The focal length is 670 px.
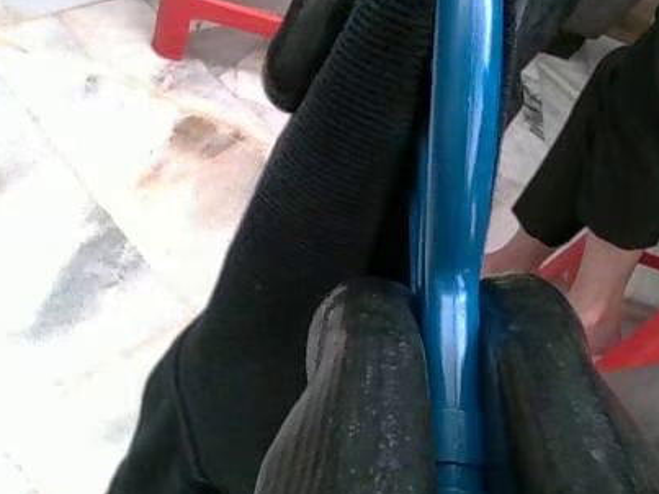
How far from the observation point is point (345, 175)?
0.106 meters

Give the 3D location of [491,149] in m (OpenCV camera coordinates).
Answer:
(0.021, -0.012, 0.082)

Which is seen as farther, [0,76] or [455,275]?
[0,76]

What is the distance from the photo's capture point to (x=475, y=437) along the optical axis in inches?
2.78

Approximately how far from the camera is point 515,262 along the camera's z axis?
40.87 inches

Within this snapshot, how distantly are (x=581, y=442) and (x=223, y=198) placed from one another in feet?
3.470

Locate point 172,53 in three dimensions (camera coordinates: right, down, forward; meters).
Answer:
(-0.278, -0.348, 1.228)

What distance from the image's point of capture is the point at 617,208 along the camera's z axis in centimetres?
75.9

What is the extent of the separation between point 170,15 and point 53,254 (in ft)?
1.573

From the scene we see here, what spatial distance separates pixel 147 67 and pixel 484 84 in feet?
3.956

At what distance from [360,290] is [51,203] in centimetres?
100.3

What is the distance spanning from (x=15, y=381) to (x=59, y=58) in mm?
582

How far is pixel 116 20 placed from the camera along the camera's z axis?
1247mm

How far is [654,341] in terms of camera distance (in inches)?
32.13

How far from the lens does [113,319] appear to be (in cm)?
92.2

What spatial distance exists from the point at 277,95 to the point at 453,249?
0.051 m

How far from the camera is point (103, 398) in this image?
33.77 inches

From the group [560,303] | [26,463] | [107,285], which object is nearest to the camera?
[560,303]

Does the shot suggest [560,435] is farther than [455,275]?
No

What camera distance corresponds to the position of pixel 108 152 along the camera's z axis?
1.078 metres

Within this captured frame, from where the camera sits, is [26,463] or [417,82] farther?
[26,463]

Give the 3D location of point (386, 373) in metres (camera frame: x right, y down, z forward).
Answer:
(0.006, 0.013, 0.068)

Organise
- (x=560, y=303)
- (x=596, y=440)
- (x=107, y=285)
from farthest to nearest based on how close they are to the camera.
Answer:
(x=107, y=285) > (x=560, y=303) > (x=596, y=440)
